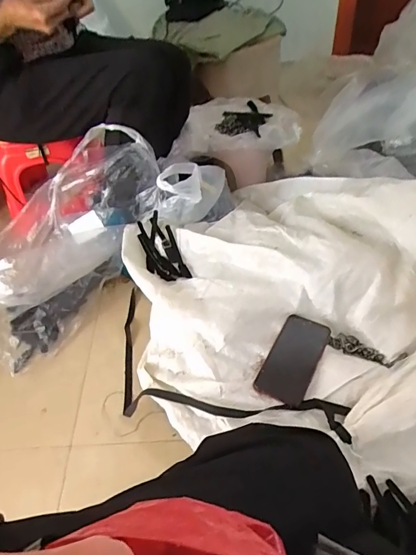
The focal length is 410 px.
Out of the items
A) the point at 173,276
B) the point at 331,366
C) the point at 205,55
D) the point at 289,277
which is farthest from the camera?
the point at 205,55

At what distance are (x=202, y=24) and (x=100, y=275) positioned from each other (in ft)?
2.994

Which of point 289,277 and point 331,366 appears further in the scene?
point 289,277

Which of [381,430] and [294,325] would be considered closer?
[381,430]

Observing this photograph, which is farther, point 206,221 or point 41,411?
point 206,221

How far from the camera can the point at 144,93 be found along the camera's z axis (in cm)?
79.7

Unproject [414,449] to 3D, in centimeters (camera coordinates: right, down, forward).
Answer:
(29.2, 24.3, 57.5)

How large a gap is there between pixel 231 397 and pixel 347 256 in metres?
0.322

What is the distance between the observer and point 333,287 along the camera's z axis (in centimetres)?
69.2

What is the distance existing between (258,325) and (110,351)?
36.3 cm

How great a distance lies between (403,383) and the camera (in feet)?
1.878

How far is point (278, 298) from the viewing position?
2.379 feet

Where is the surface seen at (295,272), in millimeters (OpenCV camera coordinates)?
(158, -10, 737)

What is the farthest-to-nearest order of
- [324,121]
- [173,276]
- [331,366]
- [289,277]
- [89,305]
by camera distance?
1. [324,121]
2. [89,305]
3. [173,276]
4. [289,277]
5. [331,366]

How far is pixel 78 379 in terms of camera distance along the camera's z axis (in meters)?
0.843

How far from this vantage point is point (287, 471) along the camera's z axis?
35.1 cm

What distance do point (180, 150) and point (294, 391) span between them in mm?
780

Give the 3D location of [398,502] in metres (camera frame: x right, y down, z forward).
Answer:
(0.262, 0.309, 0.560)

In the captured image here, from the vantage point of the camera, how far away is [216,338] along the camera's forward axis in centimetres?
67.2

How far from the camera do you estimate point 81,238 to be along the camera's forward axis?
923 millimetres

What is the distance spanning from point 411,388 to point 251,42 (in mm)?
1271

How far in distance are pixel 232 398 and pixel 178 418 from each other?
0.300 ft

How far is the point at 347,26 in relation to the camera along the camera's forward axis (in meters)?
1.714
